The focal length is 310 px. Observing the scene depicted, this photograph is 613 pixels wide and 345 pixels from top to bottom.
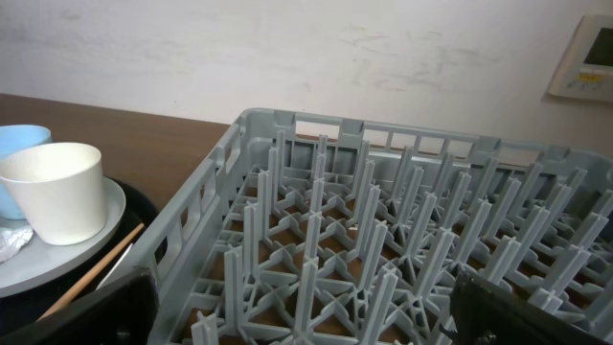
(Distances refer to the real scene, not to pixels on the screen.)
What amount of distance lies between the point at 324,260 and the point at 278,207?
0.093 m

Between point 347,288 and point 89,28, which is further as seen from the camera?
point 89,28

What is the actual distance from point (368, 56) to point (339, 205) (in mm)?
287

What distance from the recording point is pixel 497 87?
535mm

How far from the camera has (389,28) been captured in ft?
1.677

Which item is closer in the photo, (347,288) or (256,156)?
(347,288)

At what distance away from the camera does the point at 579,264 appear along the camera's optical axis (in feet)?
0.998

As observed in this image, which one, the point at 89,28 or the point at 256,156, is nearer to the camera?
the point at 256,156

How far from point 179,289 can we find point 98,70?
56.9 cm

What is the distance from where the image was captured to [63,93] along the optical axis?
2.115ft

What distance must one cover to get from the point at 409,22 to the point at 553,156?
0.291m

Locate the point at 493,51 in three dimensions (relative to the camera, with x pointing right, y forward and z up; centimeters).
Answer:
(31.4, 50.8, 19.9)

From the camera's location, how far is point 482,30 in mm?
496

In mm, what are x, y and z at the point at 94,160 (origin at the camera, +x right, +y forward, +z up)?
(-207, 304, 11)

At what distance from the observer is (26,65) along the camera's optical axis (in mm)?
625

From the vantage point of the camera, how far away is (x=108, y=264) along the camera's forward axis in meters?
0.288

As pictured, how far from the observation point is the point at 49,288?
268 mm

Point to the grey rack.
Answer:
(383,240)
